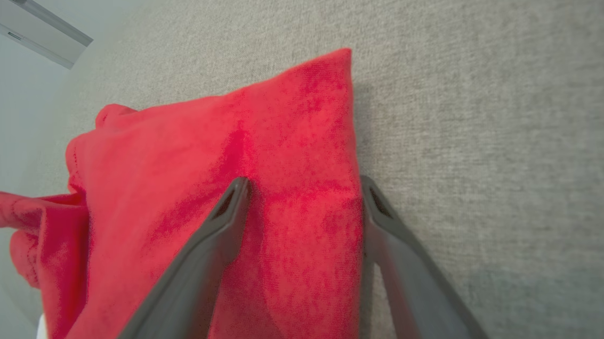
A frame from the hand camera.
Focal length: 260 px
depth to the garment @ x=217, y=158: 11.3 centimeters
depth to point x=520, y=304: 7.0 centimeters
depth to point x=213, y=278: 7.0 centimeters
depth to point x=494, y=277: 7.4 centimeters
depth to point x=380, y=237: 7.5 centimeters
